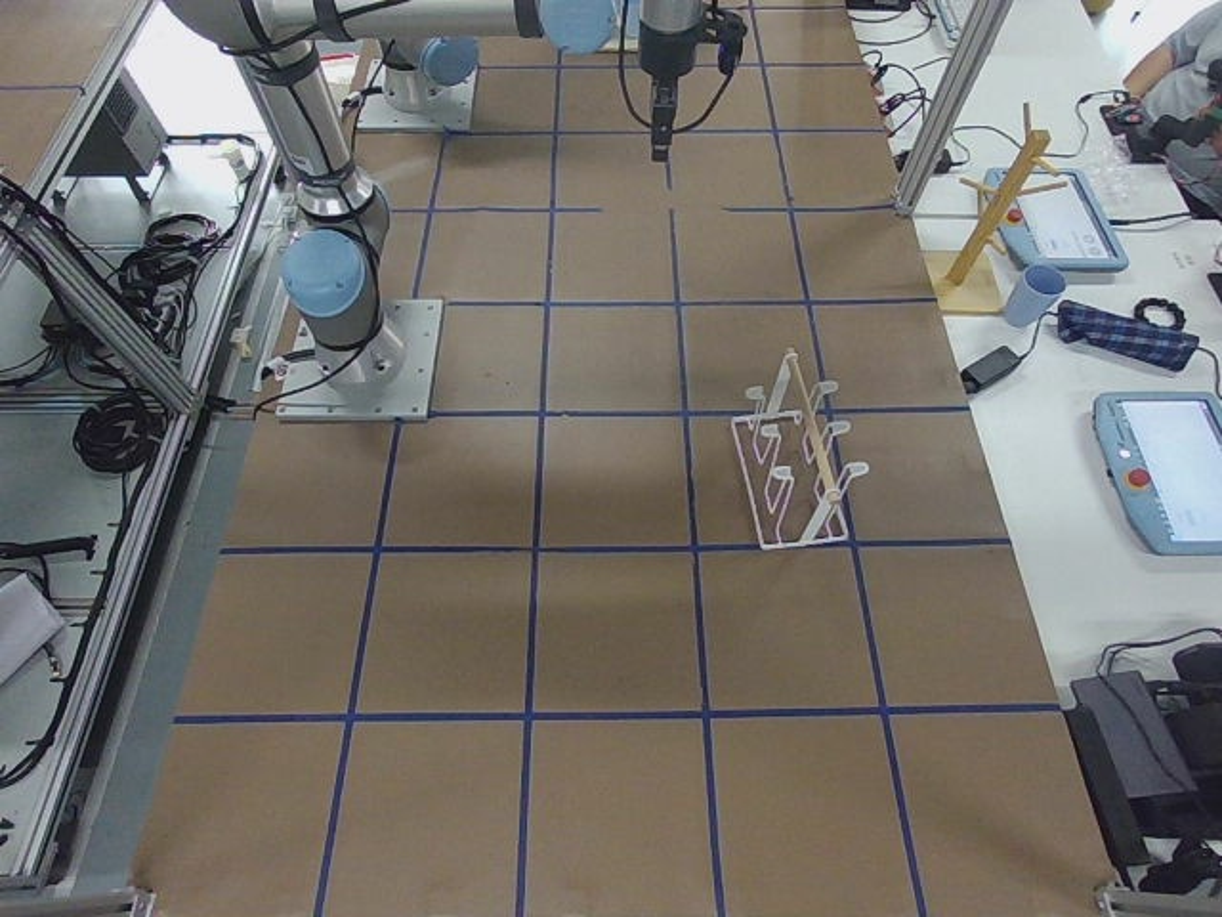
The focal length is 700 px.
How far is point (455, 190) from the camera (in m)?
1.445
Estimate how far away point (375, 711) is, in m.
0.951
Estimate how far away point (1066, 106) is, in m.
1.699
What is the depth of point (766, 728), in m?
0.934
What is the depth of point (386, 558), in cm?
105.6
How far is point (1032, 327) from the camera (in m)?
1.356
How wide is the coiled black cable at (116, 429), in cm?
22.8
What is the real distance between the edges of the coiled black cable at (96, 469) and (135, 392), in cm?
22.5
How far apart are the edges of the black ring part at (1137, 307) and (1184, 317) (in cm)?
8.6
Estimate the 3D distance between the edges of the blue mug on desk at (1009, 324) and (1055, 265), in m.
0.125
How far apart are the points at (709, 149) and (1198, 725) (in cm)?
128.0
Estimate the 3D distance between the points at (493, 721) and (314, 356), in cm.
67.3
